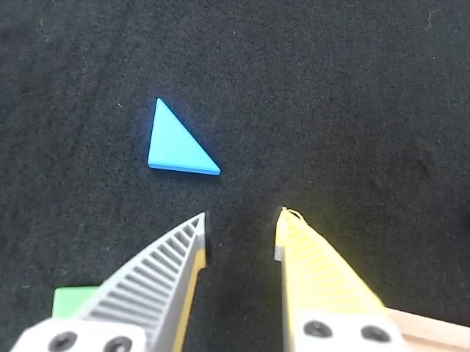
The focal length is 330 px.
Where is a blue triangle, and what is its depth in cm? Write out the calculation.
Pixel: (175, 150)
Edges: (151, 167), (190, 134)
Size in pixels = √((190 - 151)² + (167 - 134)²) = 51 px
Real size ≈ 2.4 cm
Distance from the camera = focal length · real size / size in pixels = 330 · 2.4 / 51 = 15.5 cm
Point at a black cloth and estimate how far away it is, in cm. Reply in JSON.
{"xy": [327, 106], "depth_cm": 18.3}
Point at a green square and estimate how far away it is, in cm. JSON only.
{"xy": [69, 298], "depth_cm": 13.6}
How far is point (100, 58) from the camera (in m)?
0.173
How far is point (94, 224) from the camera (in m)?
0.153
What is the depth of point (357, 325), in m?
0.071
